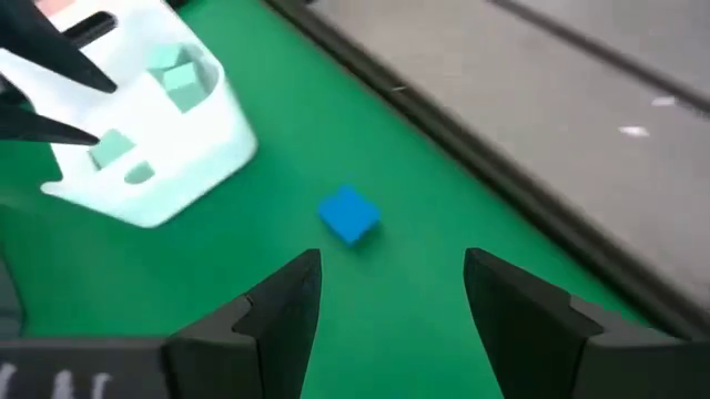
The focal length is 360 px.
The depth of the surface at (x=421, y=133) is two hundred eighty-eight millimetres.
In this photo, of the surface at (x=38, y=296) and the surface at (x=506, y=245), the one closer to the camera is the surface at (x=506, y=245).
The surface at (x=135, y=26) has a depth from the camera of three hundred twenty-three millimetres.
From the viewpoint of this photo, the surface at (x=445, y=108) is two hundred seventy-nine millimetres away.
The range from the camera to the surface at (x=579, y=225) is two hundred twenty-three millimetres.
